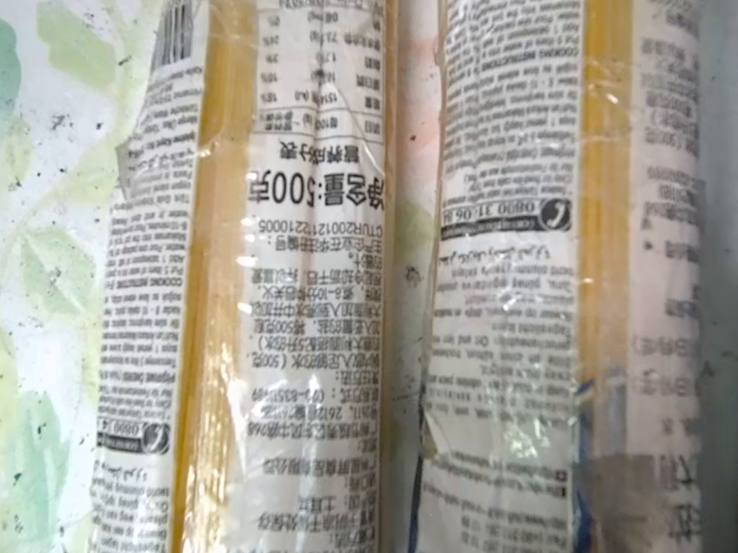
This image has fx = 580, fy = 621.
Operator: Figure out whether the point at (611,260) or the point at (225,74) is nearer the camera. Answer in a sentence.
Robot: I'd say the point at (611,260).
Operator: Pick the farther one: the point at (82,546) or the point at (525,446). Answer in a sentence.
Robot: The point at (82,546), it's more distant.
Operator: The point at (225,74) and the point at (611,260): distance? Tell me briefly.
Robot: About 10.7 centimetres, straight-line.
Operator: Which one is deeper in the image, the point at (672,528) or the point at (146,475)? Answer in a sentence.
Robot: I think the point at (146,475).
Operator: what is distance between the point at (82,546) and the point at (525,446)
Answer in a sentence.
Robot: That's roughly 14.3 centimetres.
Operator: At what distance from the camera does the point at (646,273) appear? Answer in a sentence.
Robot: The point at (646,273) sits about 11.8 centimetres away.
